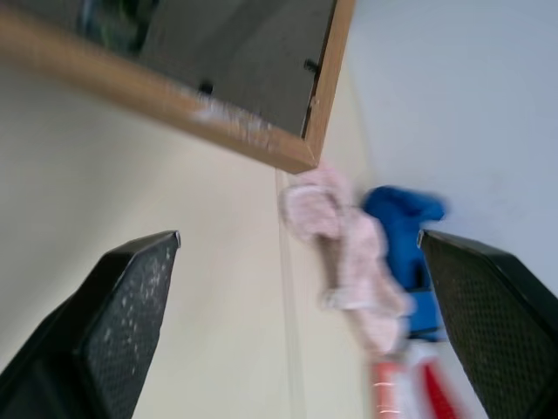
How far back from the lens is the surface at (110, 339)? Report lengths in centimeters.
It's 6.1cm away.

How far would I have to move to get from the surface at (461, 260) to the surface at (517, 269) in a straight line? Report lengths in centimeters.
Estimated: 1.2cm.

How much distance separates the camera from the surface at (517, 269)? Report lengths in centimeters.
It's roughly 6.9cm from the lens.

